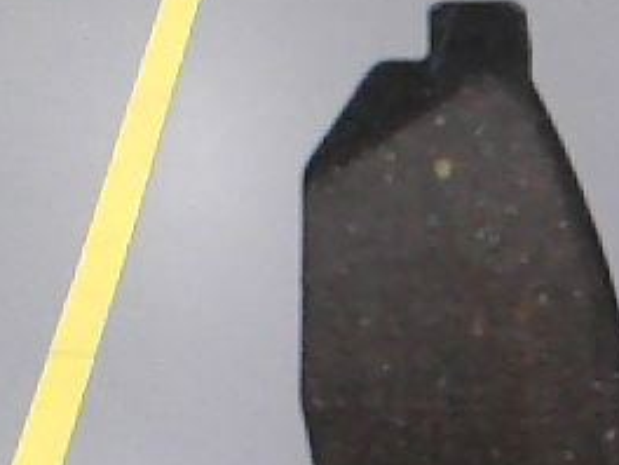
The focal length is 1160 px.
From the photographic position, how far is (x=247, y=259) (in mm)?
1437

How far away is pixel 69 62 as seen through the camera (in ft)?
5.61

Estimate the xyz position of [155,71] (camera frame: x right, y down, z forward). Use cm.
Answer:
(-21.0, -22.2, 168.4)

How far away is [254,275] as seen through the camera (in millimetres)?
1420

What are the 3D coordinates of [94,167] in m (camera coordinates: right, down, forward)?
(-0.274, -0.082, 1.571)

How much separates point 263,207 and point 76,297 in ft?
0.81

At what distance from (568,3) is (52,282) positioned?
811 mm

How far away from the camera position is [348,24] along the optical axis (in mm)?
1342

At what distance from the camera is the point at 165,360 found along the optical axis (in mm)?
1358

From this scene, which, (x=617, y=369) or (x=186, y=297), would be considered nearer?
(x=617, y=369)

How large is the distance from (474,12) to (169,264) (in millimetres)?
1336

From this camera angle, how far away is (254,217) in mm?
1480

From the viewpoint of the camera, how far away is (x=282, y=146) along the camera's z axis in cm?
155.1

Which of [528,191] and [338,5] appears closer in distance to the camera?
[528,191]

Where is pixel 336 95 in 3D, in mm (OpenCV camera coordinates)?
(38, -187, 1602)

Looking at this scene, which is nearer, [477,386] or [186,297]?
[477,386]

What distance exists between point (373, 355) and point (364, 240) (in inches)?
0.47

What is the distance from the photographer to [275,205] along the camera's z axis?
1487mm

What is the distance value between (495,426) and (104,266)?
1.37 m

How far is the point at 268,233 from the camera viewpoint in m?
1.46

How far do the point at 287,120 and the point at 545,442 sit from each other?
147.7 cm
